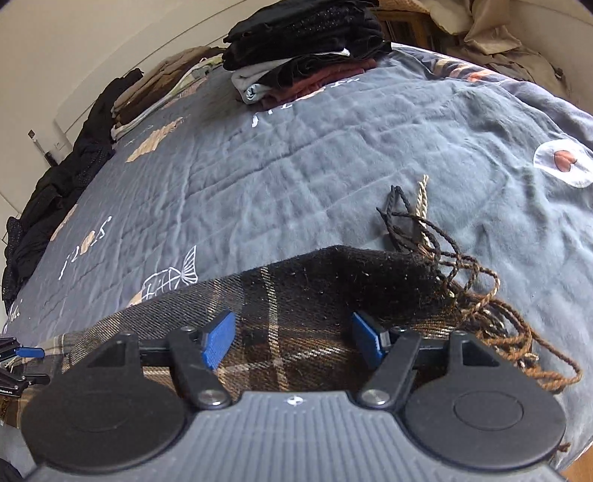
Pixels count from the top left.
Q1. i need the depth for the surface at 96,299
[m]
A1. 0.338

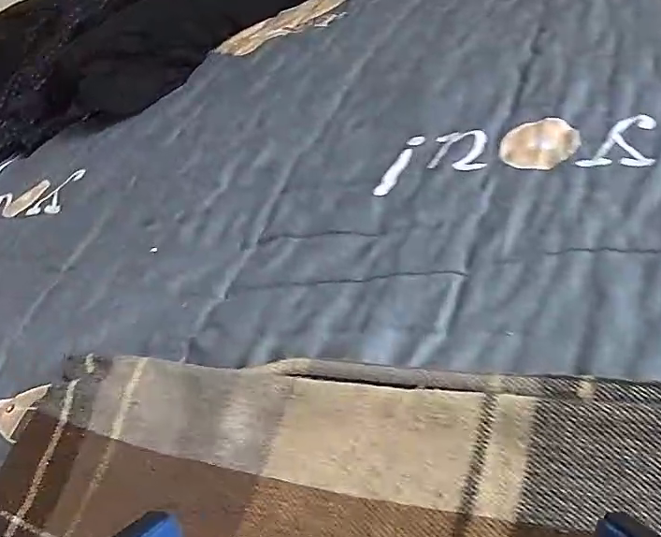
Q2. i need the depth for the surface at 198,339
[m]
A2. 0.451

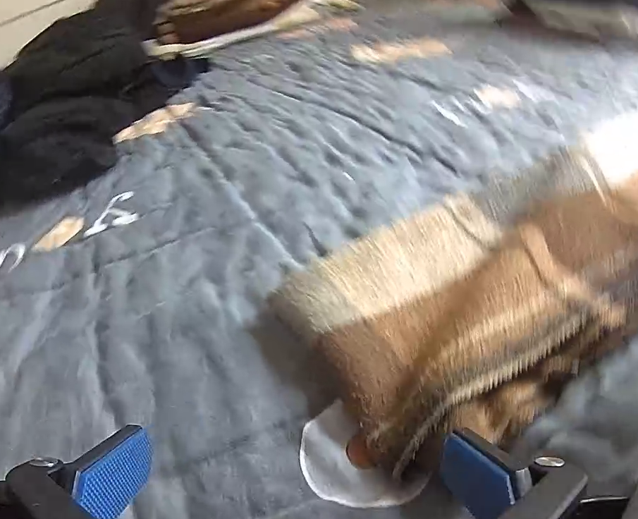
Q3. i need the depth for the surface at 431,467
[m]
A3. 0.216

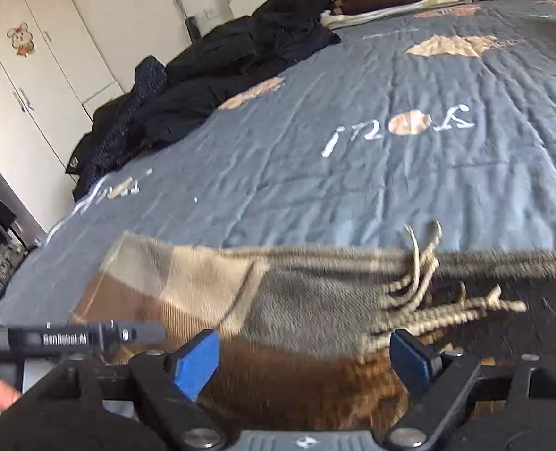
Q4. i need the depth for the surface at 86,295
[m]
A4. 0.384

